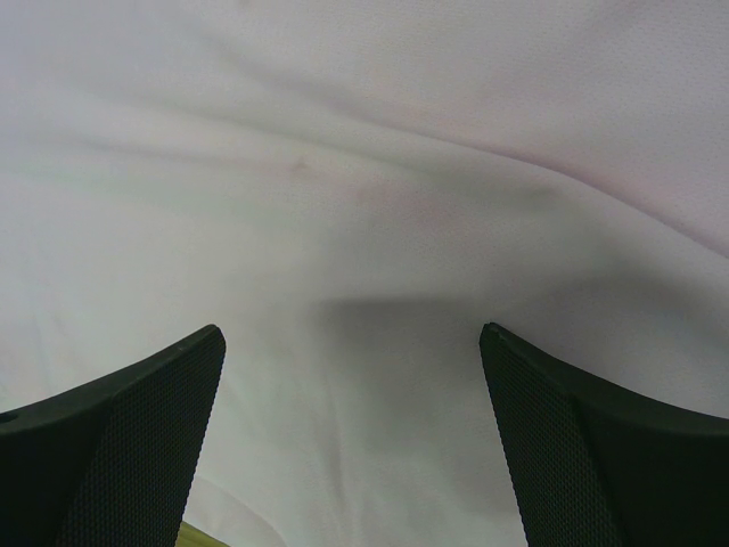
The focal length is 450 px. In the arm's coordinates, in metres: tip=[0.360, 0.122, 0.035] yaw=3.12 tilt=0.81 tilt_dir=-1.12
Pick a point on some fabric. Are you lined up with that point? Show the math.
Fabric: pixel (347, 182)
Where the gripper would land if lowered vertically: (375, 319)
Offset right in the image ≈ -0.010 m
Offset up in the image ≈ 0.051 m
Image right, in the arm's axes = (cos(yaw), sin(yaw)) = (cos(3.12), sin(3.12)) = (-1.000, 0.022)
Image up, in the arm's axes = (-sin(yaw), cos(yaw)) = (-0.022, -1.000)
Move = offset right * image right + offset up * image up = -0.010 * (-1.000, 0.022) + 0.051 * (-0.022, -1.000) = (0.009, -0.051) m
Goal = tip + move = (0.360, 0.122) + (0.009, -0.051) = (0.369, 0.071) m
Length of the move = sqrt(0.009^2 + (-0.051)^2) = 0.052 m
Lined up (within 0.02 m)? 0.052 >= 0.02, so no
